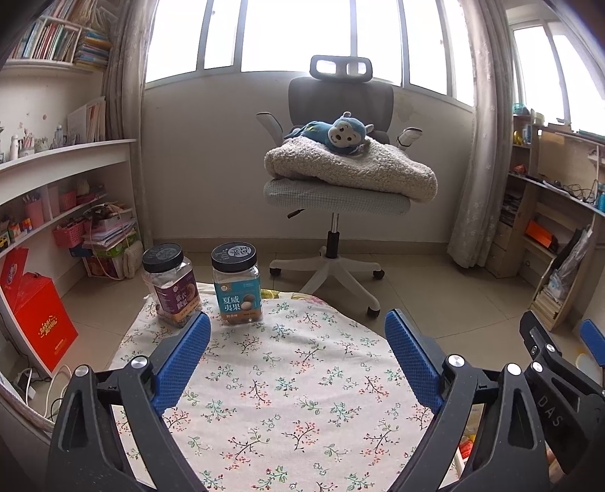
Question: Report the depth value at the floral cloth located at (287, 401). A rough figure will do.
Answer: ~32 centimeters

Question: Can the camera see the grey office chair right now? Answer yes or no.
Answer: yes

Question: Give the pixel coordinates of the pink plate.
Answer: no pink plate in this image

